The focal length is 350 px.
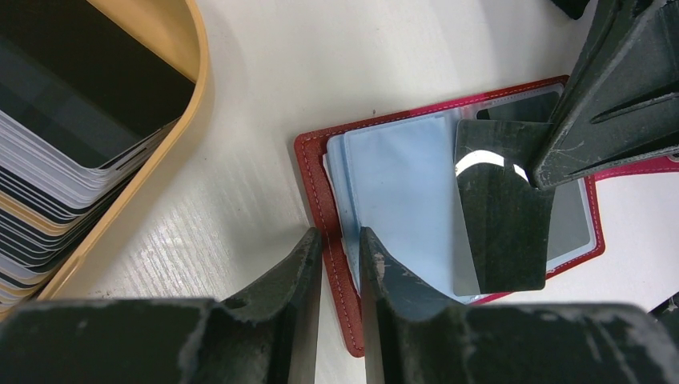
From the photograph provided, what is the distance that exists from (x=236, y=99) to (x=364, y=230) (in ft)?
0.25

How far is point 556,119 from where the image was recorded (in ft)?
0.52

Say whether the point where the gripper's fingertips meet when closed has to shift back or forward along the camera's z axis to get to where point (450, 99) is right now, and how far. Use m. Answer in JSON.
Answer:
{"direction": "forward", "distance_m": 0.023}

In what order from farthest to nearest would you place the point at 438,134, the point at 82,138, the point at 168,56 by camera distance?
the point at 438,134, the point at 168,56, the point at 82,138

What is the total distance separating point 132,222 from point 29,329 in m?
0.11

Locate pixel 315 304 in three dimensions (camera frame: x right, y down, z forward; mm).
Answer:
(-9, 33, 104)

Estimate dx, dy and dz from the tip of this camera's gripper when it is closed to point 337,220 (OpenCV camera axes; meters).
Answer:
(-0.001, -0.007, 0.003)

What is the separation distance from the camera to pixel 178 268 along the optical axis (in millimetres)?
139

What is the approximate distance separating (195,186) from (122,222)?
0.094 feet

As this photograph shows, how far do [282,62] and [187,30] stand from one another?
0.04 m

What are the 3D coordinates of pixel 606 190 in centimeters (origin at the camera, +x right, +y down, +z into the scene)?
(15.4, -0.2, 20.2)

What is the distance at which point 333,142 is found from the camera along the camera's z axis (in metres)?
0.15

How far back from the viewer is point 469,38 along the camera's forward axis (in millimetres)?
175

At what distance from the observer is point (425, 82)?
16.9 cm

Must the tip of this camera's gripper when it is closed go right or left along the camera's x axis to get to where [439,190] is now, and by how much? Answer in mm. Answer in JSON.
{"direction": "right", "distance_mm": 46}

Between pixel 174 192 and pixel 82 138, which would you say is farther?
pixel 174 192

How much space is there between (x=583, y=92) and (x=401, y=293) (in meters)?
0.13

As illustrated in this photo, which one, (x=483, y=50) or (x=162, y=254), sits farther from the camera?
(x=483, y=50)

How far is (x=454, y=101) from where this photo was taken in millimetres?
170

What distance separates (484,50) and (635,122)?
75mm

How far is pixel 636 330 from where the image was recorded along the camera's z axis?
0.104ft

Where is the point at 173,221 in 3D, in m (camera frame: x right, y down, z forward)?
(-0.069, 0.011, 0.139)

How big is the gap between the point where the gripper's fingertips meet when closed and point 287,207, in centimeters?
2.6

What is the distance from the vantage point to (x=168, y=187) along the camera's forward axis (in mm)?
138

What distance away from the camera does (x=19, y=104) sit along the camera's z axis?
88 millimetres

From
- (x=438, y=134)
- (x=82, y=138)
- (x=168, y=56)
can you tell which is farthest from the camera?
(x=438, y=134)
